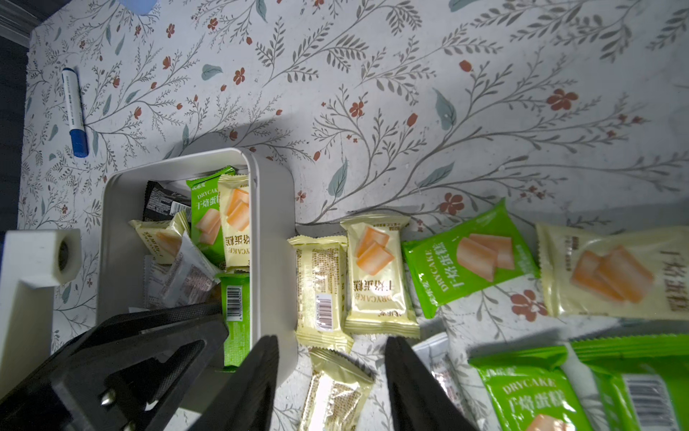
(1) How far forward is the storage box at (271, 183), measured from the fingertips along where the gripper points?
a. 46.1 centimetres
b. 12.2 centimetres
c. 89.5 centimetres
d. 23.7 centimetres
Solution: b. 12.2 centimetres
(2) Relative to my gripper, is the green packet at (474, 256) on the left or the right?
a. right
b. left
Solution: a. right
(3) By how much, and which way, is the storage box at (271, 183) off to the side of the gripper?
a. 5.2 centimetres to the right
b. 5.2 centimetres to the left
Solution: b. 5.2 centimetres to the left
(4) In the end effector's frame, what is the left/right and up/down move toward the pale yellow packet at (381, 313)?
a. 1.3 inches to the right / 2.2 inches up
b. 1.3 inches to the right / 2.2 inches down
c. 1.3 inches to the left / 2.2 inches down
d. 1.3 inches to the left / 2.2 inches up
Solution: b. 1.3 inches to the right / 2.2 inches down
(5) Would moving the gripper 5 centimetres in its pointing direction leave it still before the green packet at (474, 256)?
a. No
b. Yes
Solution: b. Yes
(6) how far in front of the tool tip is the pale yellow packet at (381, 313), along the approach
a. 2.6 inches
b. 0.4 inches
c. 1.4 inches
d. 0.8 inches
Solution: a. 2.6 inches
